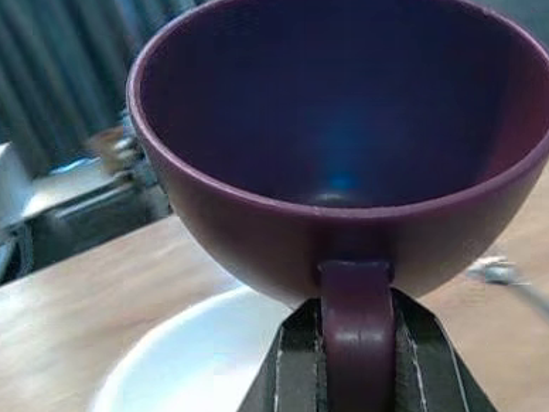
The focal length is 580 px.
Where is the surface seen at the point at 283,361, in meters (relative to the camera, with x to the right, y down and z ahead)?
(0.001, 0.022, 0.082)

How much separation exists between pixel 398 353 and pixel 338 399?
0.012 m

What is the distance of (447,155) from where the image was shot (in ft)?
0.510

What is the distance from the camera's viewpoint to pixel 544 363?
288 millimetres

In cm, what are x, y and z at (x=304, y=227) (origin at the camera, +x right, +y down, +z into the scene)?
(0.5, 0.4, 9.6)

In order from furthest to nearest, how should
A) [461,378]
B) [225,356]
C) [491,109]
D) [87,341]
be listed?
1. [87,341]
2. [225,356]
3. [491,109]
4. [461,378]

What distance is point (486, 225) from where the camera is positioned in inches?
4.04

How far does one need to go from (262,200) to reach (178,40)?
0.062m

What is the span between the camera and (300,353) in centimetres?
8.3

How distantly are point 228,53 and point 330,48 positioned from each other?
0.030m

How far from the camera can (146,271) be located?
1.918 feet

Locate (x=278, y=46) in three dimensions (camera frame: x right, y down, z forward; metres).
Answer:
(0.001, -0.044, 0.161)

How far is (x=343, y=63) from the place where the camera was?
6.49 inches

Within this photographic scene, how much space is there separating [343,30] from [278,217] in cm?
8.5

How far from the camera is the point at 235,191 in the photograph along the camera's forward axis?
9.7cm

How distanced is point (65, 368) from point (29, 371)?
0.040 m

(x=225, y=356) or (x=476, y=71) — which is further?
(x=225, y=356)

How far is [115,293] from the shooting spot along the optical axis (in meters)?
0.562

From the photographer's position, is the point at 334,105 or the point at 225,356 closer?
the point at 334,105

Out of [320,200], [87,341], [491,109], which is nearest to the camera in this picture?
[491,109]

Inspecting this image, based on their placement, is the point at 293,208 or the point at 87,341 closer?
the point at 293,208

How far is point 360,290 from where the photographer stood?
0.311ft

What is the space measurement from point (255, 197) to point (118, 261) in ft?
1.881
